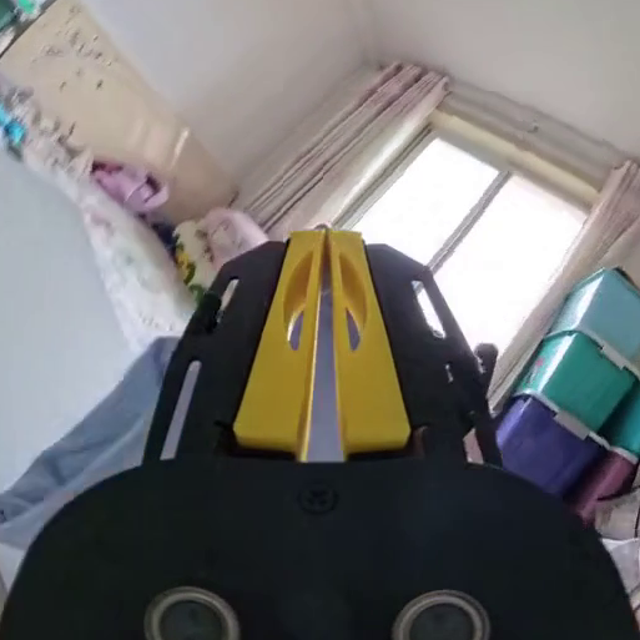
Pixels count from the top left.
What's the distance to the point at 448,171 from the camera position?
2.60 meters
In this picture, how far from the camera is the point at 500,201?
2.37 meters
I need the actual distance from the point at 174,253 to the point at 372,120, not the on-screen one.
1.87 meters
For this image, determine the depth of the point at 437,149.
2.68 meters
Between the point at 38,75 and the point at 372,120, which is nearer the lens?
the point at 38,75
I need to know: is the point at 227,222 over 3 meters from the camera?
no
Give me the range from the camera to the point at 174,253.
2.11 meters
